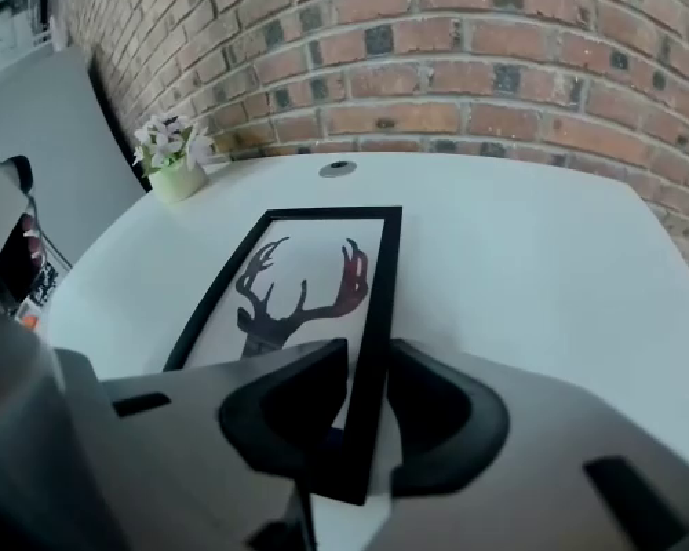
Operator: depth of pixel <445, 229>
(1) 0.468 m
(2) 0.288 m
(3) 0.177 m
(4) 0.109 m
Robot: (3)
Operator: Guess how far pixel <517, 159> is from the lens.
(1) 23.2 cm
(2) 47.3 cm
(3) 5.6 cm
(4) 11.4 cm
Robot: (1)
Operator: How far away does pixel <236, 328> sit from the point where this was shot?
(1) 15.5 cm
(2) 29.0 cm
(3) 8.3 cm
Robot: (1)
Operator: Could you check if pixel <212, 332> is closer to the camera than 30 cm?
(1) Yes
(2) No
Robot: (1)
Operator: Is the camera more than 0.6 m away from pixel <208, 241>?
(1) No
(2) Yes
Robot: (1)
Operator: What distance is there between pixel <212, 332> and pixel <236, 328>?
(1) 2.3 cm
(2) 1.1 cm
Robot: (1)
